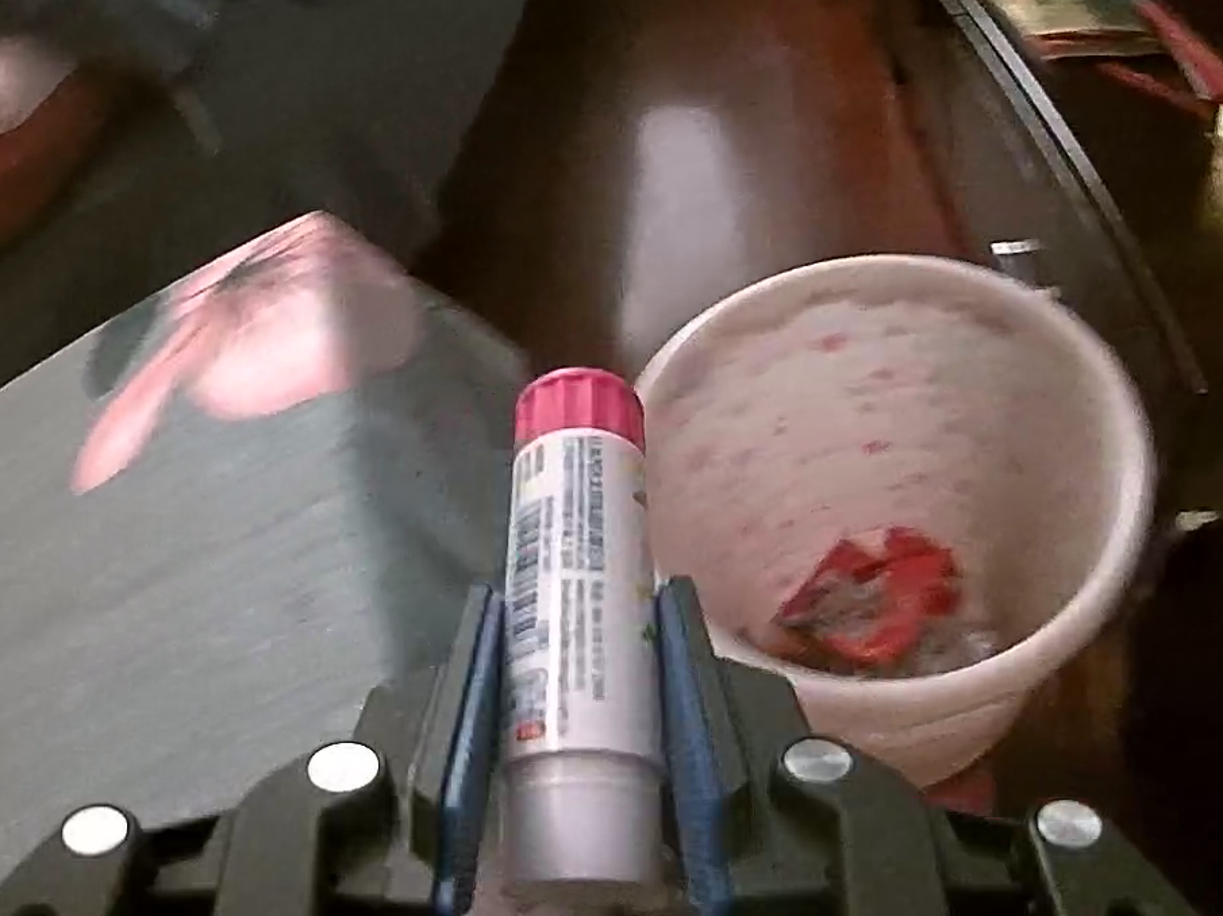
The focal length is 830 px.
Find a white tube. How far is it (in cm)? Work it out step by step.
Pixel: (576, 620)
Opposite edges: (504, 645), (653, 642)
Span in the image = √((653 - 504)² + (645 - 642)²) = 149 px
Physical span ≈ 2.0 cm
Depth = focal length · physical span / span in the image = 830 · 2.0 / 149 = 11.1 cm
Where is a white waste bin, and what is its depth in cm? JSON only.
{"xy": [906, 527], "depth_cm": 49.1}
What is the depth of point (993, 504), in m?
0.425
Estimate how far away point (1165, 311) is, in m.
0.374
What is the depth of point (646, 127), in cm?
141.5
